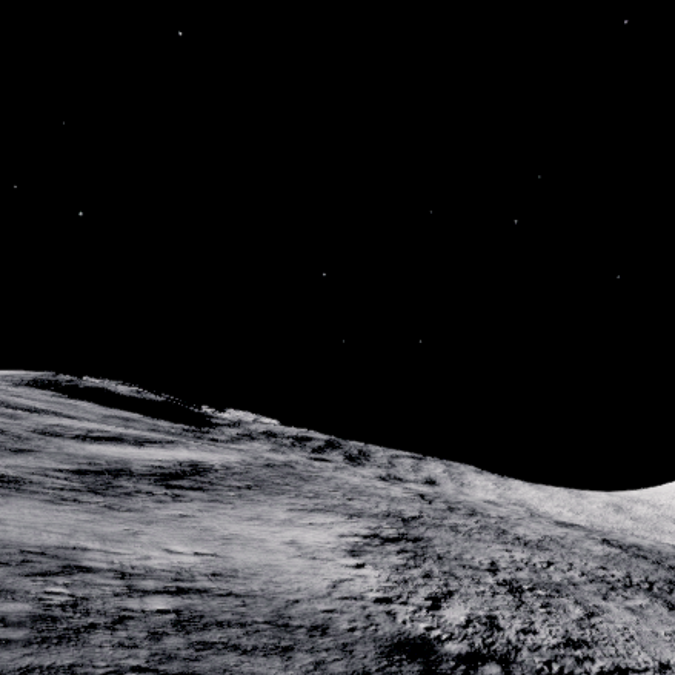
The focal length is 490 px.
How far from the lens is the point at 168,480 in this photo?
1418 inches

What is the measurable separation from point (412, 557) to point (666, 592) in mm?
19917

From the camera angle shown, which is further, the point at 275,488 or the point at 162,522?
the point at 275,488

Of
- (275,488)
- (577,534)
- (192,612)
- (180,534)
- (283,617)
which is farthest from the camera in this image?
(577,534)

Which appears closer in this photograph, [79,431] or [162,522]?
[162,522]

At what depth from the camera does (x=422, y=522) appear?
4091 centimetres

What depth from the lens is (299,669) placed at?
11.0m

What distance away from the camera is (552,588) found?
1066 inches

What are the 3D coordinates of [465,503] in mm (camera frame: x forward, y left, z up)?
(65650, -17668, -23868)

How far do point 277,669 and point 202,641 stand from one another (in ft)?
6.44

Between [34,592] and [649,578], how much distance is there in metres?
42.2

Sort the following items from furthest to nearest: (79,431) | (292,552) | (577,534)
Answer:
(79,431) > (577,534) > (292,552)

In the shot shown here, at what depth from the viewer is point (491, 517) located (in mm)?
52545

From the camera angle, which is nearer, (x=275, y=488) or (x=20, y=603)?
(x=20, y=603)

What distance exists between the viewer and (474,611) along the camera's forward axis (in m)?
19.3

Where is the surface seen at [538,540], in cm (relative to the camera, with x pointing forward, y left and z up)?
(4251, -1824, -1893)

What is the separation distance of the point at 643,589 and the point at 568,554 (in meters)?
7.06

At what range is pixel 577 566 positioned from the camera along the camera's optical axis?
1377 inches

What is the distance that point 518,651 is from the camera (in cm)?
1577

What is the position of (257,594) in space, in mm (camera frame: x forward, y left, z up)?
(15561, 2700, -8840)

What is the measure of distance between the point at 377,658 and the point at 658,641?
16.1m

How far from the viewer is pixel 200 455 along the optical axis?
54453 mm

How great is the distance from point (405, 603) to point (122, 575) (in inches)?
422
